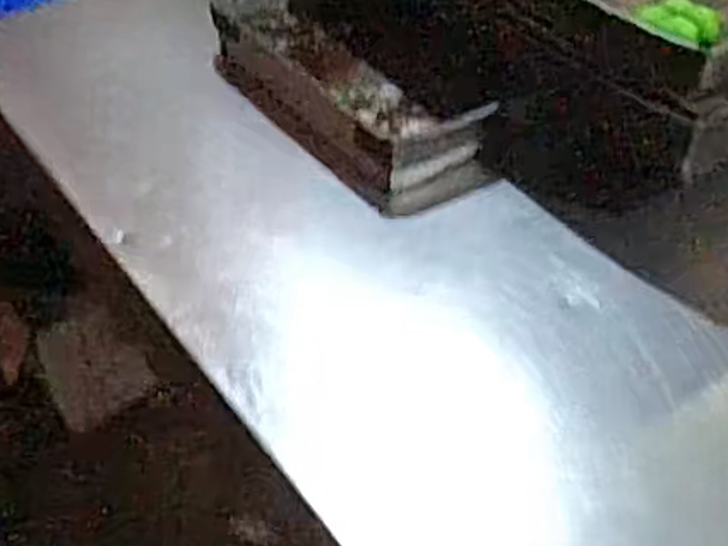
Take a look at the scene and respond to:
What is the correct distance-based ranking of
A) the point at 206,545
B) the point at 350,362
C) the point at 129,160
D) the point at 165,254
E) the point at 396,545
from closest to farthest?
1. the point at 396,545
2. the point at 350,362
3. the point at 165,254
4. the point at 129,160
5. the point at 206,545

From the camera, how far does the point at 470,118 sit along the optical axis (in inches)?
37.48

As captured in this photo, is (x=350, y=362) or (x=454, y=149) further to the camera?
(x=454, y=149)

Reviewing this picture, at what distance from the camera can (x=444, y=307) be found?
2.797 ft

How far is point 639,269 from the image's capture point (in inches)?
33.55

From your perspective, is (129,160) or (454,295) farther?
(129,160)

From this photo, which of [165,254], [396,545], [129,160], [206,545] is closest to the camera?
[396,545]

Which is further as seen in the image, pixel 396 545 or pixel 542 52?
pixel 542 52

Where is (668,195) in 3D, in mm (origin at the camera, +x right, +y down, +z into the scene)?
(268, -68, 832)

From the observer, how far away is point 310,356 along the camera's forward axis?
0.810 meters

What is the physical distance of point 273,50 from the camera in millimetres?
1136

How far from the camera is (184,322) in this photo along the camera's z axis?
0.826 meters

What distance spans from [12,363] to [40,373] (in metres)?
0.047

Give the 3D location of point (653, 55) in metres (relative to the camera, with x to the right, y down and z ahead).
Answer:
(0.253, -0.190, 0.819)

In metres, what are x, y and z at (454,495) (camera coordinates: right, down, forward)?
(0.068, 0.163, 0.722)

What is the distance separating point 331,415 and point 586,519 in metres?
0.209

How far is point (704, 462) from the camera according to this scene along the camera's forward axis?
2.364 ft

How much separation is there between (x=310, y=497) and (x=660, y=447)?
26.5cm

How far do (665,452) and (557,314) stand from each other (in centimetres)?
15.6

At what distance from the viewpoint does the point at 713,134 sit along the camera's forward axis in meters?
0.811

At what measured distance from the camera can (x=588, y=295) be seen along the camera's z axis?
0.838 metres

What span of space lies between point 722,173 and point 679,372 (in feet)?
0.625

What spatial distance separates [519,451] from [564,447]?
34 mm
